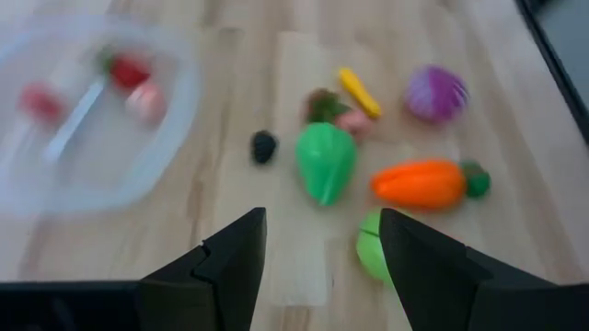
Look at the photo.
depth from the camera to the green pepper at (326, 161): 221 mm.
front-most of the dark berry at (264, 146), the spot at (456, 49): The dark berry at (264, 146).
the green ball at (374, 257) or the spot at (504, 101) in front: The green ball at (374, 257).
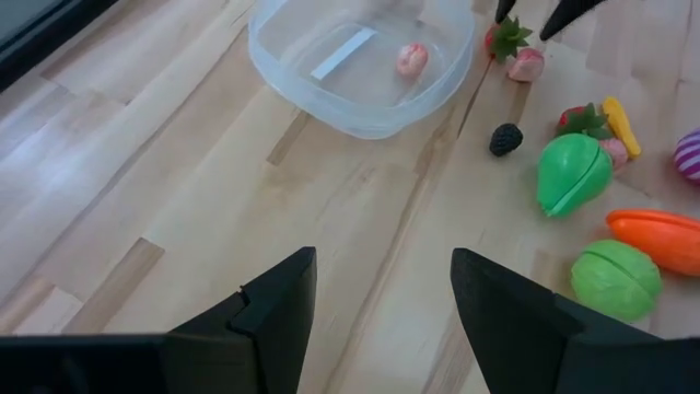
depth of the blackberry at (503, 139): 285 mm.
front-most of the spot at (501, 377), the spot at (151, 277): The spot at (501, 377).
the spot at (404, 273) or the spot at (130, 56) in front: The spot at (404, 273).
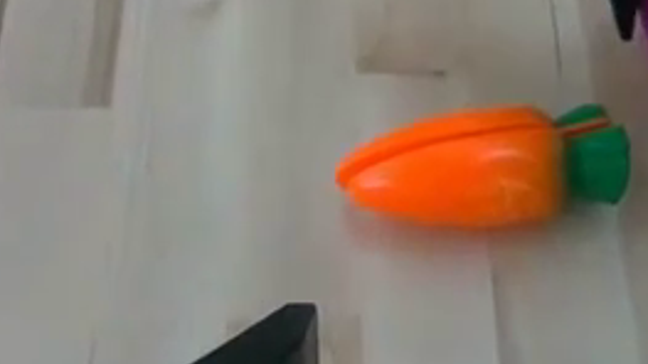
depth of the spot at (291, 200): 275 mm.
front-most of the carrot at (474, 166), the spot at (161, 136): The carrot at (474, 166).
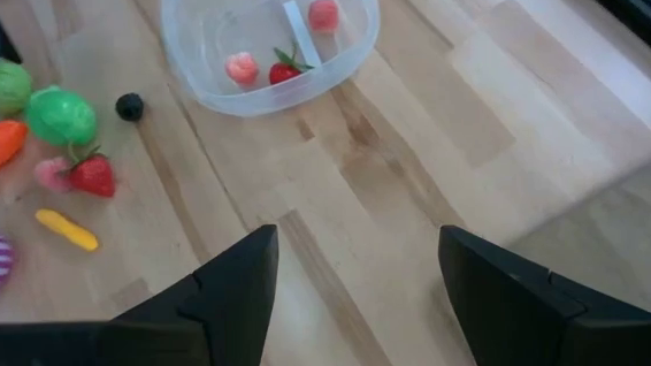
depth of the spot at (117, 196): 324 mm.
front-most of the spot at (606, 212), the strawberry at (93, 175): The spot at (606, 212).
